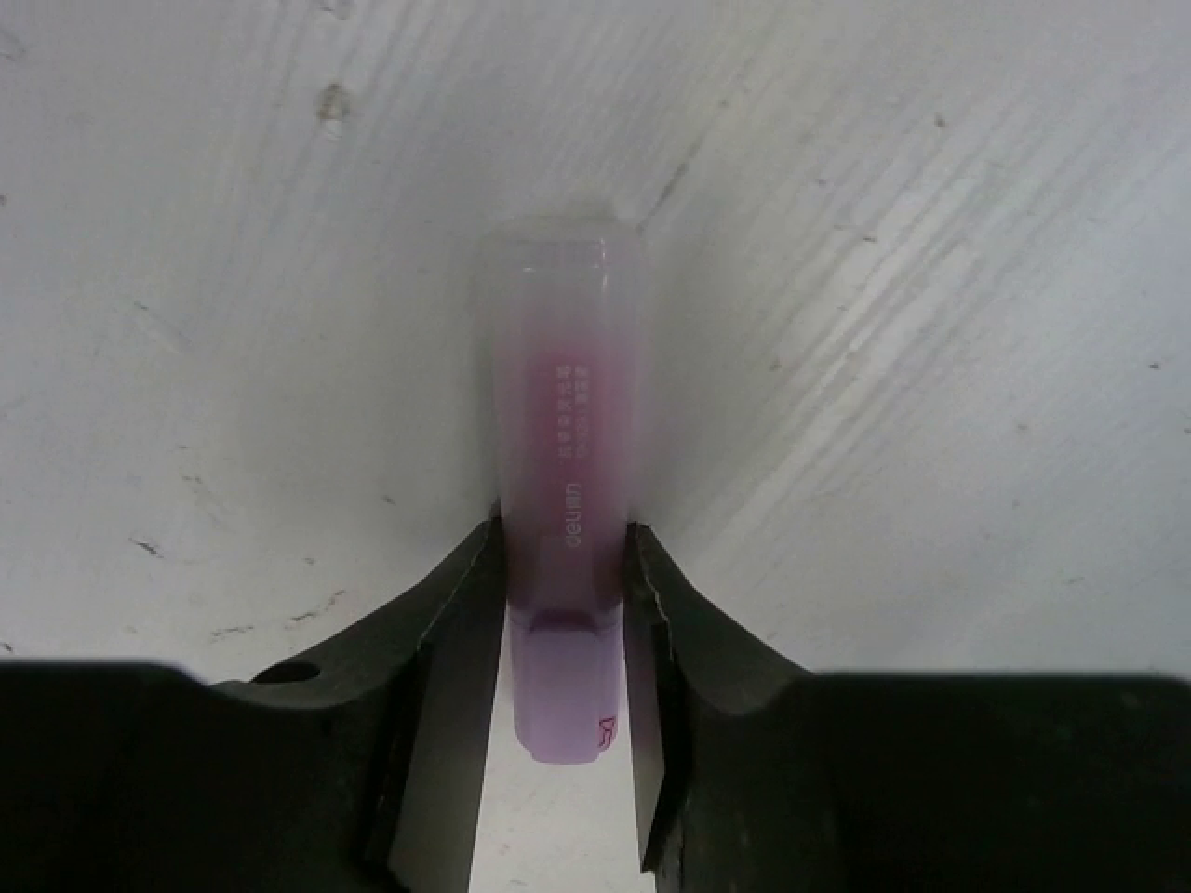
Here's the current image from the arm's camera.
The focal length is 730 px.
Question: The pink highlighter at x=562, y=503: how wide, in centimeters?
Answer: 2.4

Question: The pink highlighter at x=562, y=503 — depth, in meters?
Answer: 0.129

